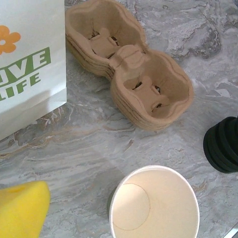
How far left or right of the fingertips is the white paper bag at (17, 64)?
4.2 in left.
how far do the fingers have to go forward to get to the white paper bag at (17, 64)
3.7 in ahead.
